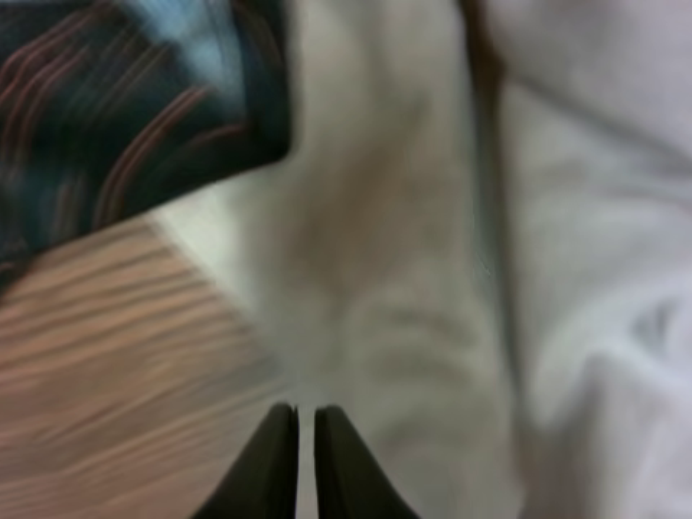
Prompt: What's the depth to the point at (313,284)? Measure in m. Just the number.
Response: 0.149

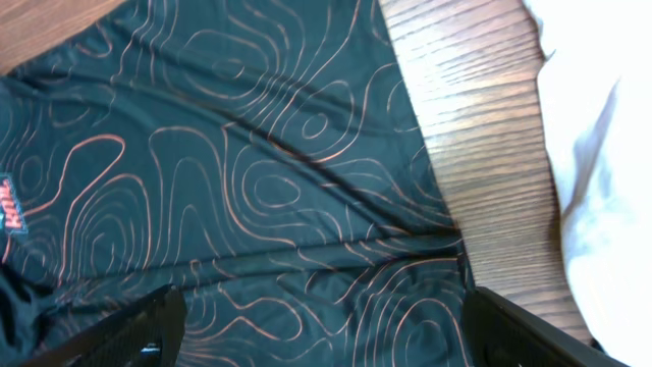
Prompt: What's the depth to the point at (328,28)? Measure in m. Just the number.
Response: 0.273

